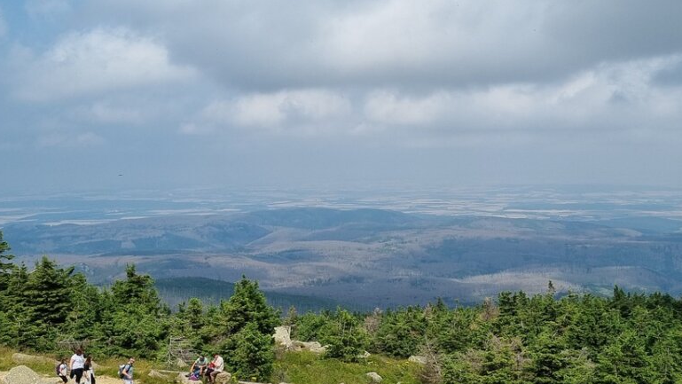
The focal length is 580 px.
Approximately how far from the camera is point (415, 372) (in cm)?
3762

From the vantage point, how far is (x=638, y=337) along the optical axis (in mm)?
35914

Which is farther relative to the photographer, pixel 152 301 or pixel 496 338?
pixel 152 301

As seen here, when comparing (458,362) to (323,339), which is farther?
(323,339)

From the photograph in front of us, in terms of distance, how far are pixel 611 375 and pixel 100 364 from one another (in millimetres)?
26664

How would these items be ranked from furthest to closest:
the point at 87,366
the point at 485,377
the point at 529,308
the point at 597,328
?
the point at 529,308
the point at 597,328
the point at 485,377
the point at 87,366

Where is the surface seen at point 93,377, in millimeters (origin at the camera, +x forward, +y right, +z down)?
(25620, -10202, 7690)

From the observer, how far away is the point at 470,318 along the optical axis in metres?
50.4

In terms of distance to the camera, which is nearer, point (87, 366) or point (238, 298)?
point (87, 366)

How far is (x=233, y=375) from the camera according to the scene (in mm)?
30854

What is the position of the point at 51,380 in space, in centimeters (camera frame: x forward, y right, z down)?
(2598, -1202, 789)

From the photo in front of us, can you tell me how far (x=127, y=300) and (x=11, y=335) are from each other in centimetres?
895

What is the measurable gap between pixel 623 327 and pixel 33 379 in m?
37.5

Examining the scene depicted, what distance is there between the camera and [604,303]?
49245mm

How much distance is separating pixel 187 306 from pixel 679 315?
4413cm

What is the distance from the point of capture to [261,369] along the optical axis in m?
32.4

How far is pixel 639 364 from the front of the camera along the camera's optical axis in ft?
94.2

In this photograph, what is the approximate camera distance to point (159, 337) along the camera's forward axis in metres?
37.1

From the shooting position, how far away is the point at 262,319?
114 feet

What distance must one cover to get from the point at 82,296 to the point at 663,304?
53.9 m

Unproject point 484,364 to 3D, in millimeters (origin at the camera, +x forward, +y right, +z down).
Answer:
(32410, 8156, 9677)

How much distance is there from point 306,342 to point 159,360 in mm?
23607

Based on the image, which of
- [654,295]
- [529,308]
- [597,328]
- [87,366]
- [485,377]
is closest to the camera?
[87,366]
